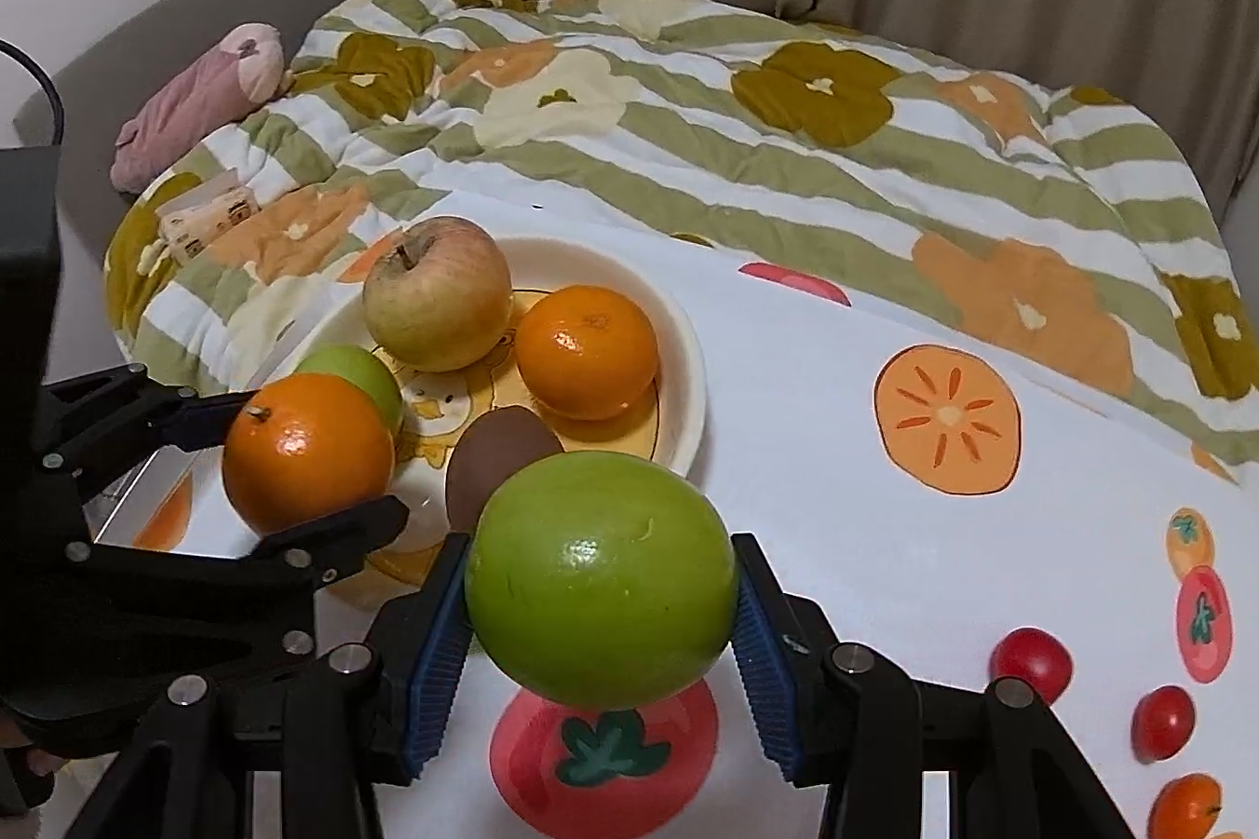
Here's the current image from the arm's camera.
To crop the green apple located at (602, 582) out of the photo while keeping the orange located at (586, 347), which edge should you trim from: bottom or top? Bottom
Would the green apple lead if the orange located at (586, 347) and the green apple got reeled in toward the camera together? Yes
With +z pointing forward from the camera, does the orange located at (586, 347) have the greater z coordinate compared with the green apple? Yes
